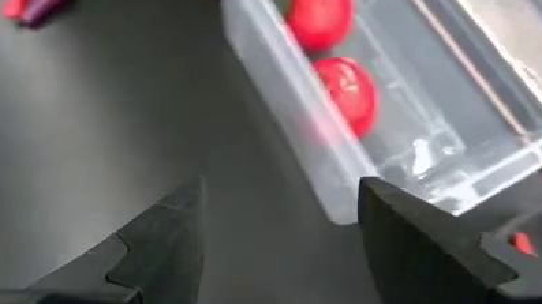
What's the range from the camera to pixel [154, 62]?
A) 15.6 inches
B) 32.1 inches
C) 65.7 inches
A

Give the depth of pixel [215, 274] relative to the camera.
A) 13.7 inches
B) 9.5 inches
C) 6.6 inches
A

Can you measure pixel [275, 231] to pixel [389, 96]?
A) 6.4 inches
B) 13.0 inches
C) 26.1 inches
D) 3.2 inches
A

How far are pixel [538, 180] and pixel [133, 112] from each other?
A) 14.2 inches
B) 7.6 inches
A

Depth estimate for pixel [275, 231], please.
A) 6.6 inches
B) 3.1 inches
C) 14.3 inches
C

